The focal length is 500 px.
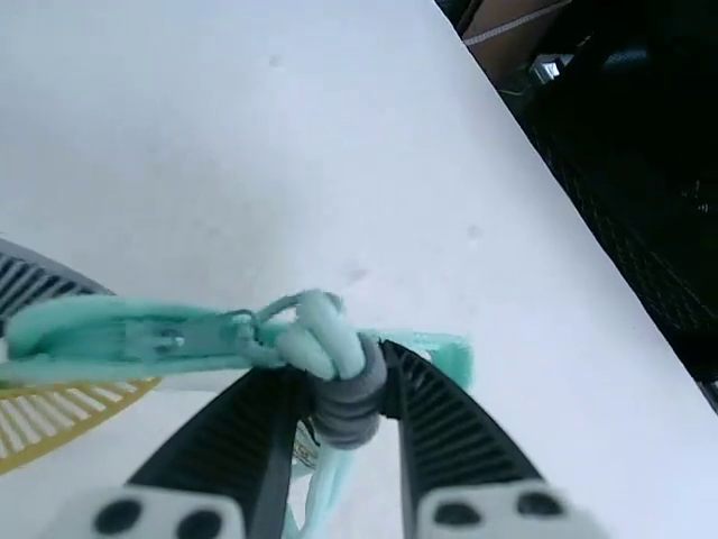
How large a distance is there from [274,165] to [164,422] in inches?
7.77

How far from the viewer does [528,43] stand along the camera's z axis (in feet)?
4.178

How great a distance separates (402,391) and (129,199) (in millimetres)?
293

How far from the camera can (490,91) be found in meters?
0.495

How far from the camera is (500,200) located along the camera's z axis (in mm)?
455

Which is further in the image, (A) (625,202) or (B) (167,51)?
(A) (625,202)

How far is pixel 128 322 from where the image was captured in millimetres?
128

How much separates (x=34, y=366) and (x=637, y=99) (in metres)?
0.560

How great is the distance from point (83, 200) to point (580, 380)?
0.396 m

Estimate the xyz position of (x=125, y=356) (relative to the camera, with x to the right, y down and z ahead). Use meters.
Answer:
(-0.061, 0.021, 0.126)

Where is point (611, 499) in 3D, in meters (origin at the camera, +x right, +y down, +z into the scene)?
(0.188, 0.178, 0.394)

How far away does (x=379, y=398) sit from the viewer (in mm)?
120

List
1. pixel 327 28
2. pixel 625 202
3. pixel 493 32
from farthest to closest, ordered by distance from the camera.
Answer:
pixel 493 32 → pixel 625 202 → pixel 327 28

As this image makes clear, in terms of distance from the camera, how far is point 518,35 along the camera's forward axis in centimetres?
120.7

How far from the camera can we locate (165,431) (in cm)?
30.4

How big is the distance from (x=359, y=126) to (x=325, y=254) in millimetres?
123

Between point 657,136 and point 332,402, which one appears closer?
point 332,402

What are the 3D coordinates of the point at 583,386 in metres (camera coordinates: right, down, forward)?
(0.177, 0.097, 0.420)

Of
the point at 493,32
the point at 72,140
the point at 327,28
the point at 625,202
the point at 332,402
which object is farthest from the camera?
the point at 493,32

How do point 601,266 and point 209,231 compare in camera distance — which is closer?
point 209,231

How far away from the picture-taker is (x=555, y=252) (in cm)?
45.7

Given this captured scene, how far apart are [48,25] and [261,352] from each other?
36.9 centimetres

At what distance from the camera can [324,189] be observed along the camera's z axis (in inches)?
15.64
